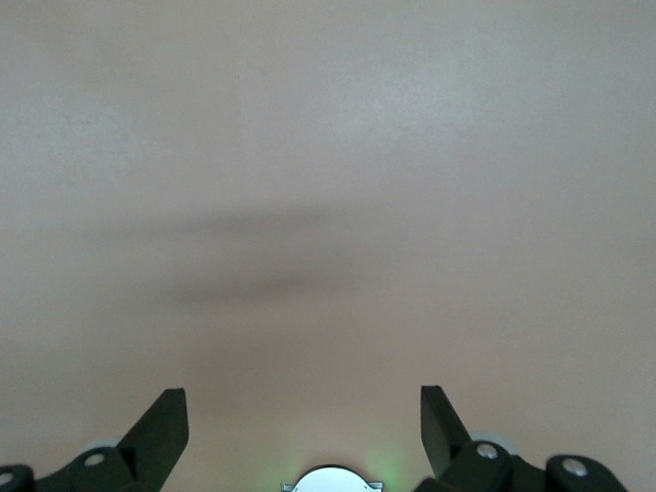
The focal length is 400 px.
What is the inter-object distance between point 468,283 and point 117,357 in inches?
23.81

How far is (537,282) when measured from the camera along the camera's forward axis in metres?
0.624

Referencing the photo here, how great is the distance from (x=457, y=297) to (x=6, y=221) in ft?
2.432

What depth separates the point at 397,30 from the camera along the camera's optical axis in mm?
545

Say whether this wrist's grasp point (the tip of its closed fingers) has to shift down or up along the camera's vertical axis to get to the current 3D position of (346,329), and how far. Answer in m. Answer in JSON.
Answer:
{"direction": "down", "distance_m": 0.075}

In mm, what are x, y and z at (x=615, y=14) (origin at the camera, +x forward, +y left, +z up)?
(526, -381, 311)

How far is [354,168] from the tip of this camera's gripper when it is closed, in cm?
47.1

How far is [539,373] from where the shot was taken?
26.07 inches

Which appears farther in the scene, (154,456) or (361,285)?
(361,285)

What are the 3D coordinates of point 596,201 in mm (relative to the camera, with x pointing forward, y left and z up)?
(588, -397, 69)

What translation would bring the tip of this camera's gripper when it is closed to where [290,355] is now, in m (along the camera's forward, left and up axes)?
(0.506, 0.057, -0.122)

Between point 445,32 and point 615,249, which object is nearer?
point 445,32

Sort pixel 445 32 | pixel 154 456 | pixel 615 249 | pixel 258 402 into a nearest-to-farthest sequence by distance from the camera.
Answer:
pixel 154 456 → pixel 445 32 → pixel 615 249 → pixel 258 402

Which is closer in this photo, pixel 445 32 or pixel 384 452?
pixel 445 32

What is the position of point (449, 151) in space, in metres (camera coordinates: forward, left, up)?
(0.584, -0.175, 0.142)

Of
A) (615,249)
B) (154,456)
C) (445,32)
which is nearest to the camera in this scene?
(154,456)

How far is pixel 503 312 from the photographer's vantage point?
0.638 m

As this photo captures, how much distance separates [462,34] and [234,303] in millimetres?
528

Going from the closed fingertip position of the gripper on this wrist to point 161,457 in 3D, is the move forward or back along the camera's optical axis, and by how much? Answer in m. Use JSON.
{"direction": "back", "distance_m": 0.037}

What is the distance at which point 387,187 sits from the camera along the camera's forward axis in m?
0.602

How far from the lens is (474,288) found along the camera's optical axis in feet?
2.071

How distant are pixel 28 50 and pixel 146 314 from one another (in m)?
0.428

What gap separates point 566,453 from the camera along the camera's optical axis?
70.0cm

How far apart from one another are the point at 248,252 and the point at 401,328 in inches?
10.91

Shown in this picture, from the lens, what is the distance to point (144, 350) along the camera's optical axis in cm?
67.5

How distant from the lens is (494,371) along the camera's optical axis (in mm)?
664

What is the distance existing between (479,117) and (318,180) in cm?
25.1
